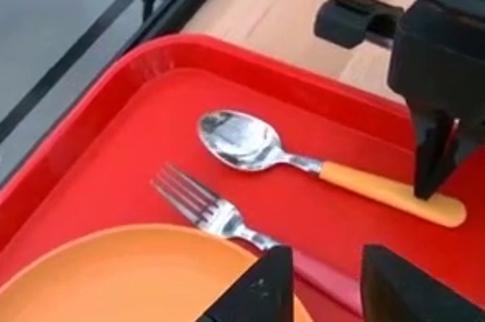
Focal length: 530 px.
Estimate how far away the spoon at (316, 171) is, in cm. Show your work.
Real span ≈ 19.6 cm
Endpoints: (199, 124), (454, 226)
Apparent span = √((454 - 199)² + (226 - 124)²) = 275 px
Distance = focal length × real span / apparent span = 530 × 19.6 / 275 = 37.8 cm
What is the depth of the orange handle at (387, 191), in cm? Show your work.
Real span ≈ 9.9 cm
Endpoints: (320, 169), (464, 217)
Apparent span = √((464 - 320)² + (217 - 169)²) = 152 px
Distance = focal length × real span / apparent span = 530 × 9.9 / 152 = 34.5 cm
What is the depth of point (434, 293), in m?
0.082
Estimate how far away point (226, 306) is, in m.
0.077
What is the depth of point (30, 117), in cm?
181.8
